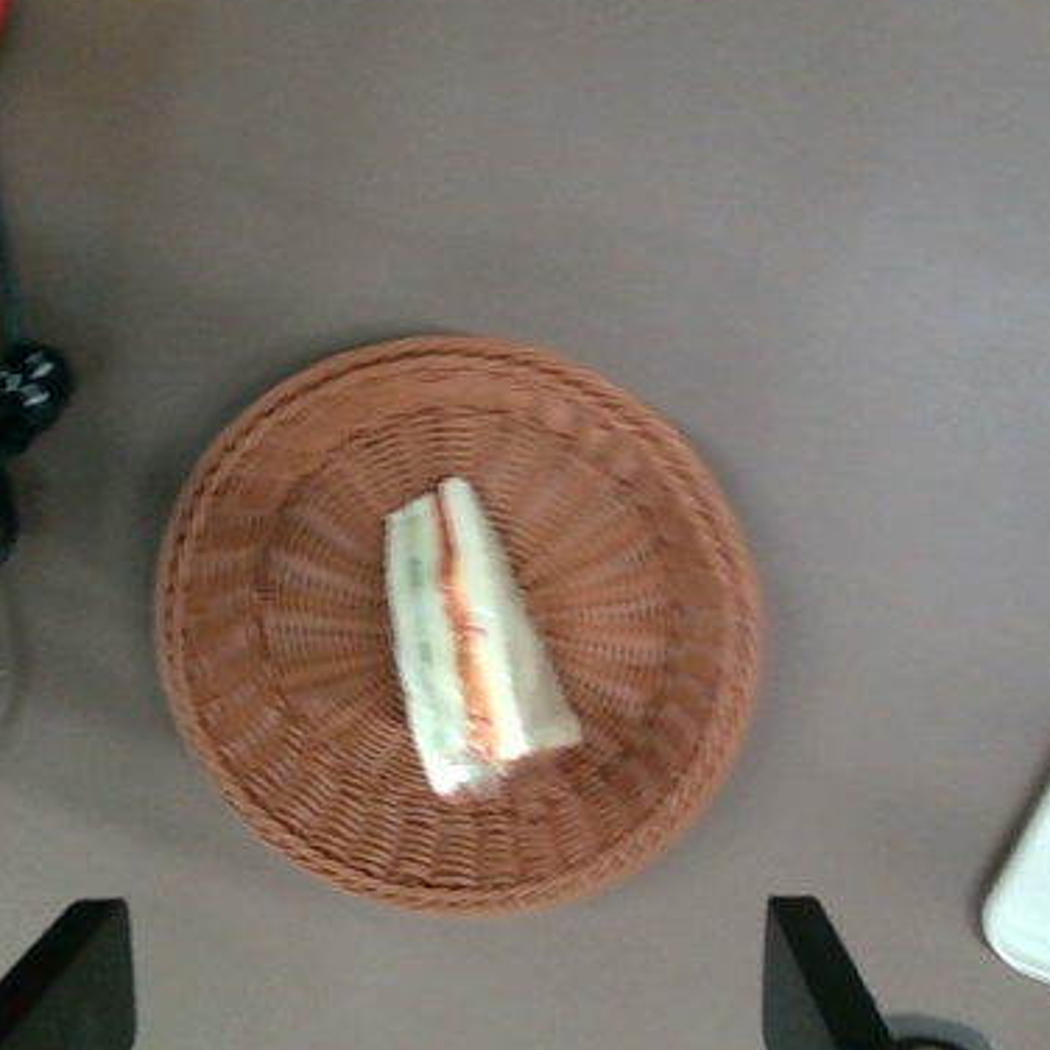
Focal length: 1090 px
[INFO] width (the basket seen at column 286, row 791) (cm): 29.1
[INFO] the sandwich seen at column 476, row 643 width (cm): 6.5
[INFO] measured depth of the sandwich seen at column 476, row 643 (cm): 48.0
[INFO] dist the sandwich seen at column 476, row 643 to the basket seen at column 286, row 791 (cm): 16.5
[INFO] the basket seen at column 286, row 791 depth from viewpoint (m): 0.569
